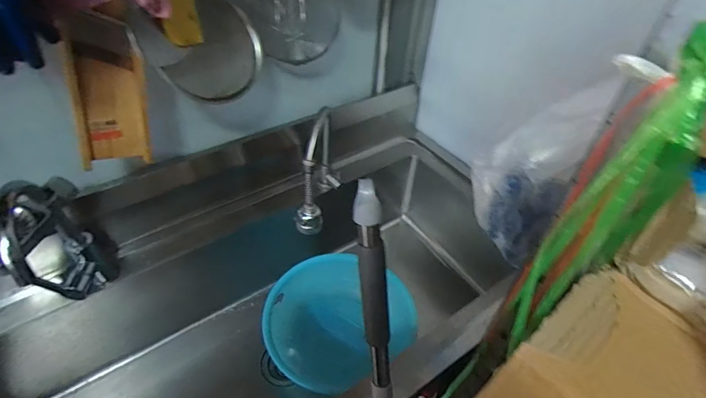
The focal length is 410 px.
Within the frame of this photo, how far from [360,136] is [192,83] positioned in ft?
1.72

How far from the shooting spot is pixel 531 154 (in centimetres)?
40.3

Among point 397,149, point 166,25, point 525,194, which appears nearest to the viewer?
point 525,194

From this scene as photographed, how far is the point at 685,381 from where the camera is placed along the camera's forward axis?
31.8cm

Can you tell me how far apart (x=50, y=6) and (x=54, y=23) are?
35mm

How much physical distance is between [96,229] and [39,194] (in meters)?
0.18

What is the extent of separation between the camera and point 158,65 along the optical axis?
611 millimetres

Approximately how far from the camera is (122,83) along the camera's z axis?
62.9cm

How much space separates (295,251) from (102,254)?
1.503 ft

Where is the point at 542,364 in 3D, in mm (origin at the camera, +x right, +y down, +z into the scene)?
(148, 129, 321)

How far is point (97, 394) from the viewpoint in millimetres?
885

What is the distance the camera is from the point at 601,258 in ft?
1.21

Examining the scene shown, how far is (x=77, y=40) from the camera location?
51.2 cm

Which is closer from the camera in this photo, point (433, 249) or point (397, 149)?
point (397, 149)

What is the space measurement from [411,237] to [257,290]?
0.50 meters

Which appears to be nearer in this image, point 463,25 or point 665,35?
point 665,35

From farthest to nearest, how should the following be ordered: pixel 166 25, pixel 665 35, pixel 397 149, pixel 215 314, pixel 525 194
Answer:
pixel 397 149 > pixel 215 314 > pixel 166 25 > pixel 525 194 > pixel 665 35

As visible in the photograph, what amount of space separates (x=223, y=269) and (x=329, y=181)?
341 mm

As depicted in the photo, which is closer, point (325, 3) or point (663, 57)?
point (663, 57)

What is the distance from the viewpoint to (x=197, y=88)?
724 mm

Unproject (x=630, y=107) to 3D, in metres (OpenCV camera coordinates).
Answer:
(0.191, -0.063, 0.282)

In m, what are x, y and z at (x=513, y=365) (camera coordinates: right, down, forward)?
(0.132, 0.136, 0.335)

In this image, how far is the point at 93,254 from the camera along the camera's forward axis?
78.8cm
